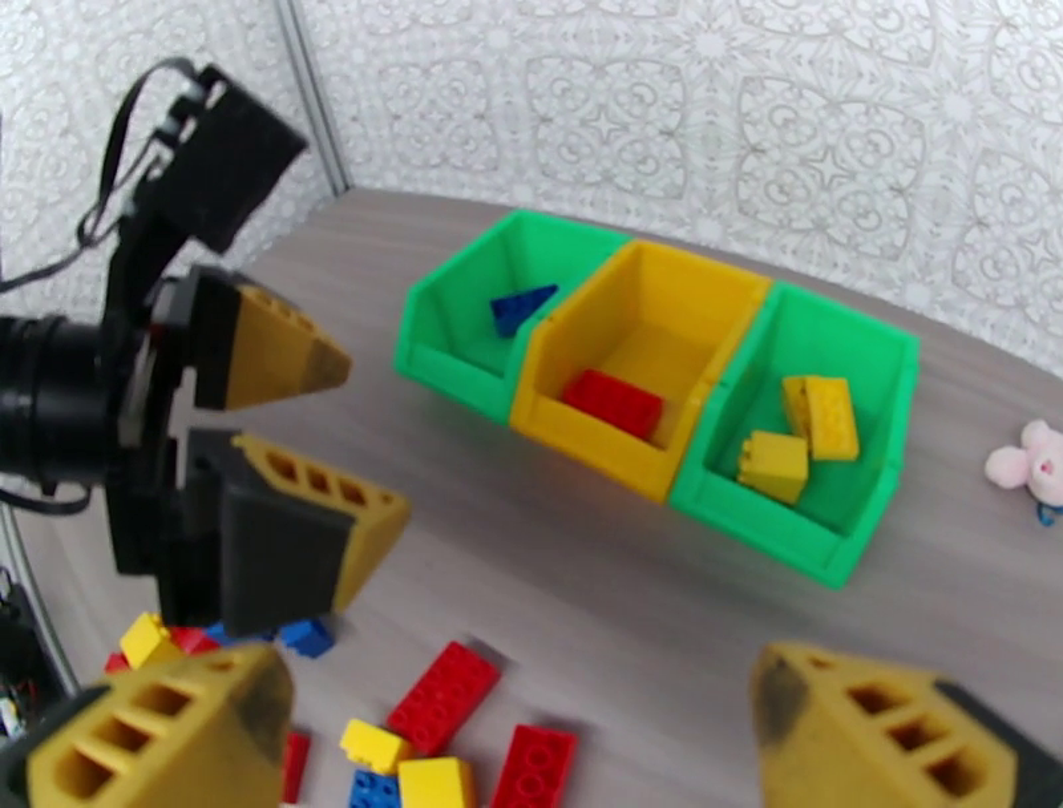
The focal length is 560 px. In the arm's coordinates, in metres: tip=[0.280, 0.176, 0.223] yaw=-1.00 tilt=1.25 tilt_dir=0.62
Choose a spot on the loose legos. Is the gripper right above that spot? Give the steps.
Loose legos: pixel (445, 693)
Spot straight below the gripper: (596, 781)
Offset right in the image: about -0.078 m
Offset up in the image: about 0.051 m
Image right, in the arm's axes = (cos(yaw), sin(yaw)) = (cos(-1.00), sin(-1.00)) = (0.540, -0.841)
Image up, in the arm's axes = (-sin(yaw), cos(yaw)) = (0.841, 0.540)
Move = offset right * image right + offset up * image up = -0.078 * (0.540, -0.841) + 0.051 * (0.841, 0.540) = (0.001, 0.093) m
Target = tip + move = (0.280, 0.176) + (0.001, 0.093) = (0.281, 0.269) m
Length of the move = sqrt(0.001^2 + 0.093^2) = 0.093 m
Lined up (within 0.02 m)? 0.093 >= 0.02, so no
